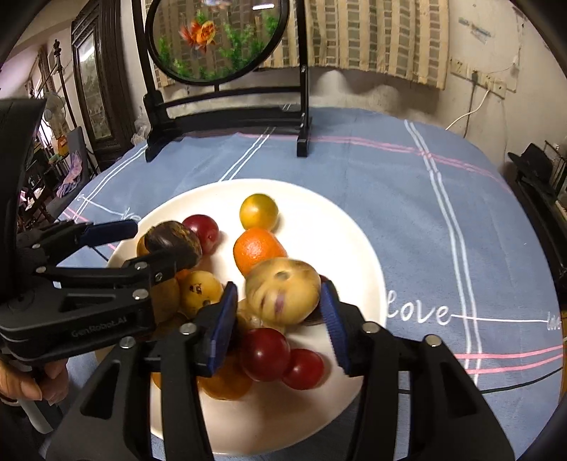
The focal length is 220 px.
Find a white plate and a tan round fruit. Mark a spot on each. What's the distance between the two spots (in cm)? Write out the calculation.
White plate: at (274, 416), depth ≈ 10.4 cm
Tan round fruit: at (282, 288), depth ≈ 11.3 cm
Gap across the image ≈ 9.0 cm
Depth gap = 11.3 − 10.4 = 0.9 cm
Straight-line distance = √(gap across the image² + depth gap²) = √(9.0² + 0.9²) = 9.0 cm
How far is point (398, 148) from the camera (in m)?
0.32
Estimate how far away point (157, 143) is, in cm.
41.8
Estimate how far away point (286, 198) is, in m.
0.23
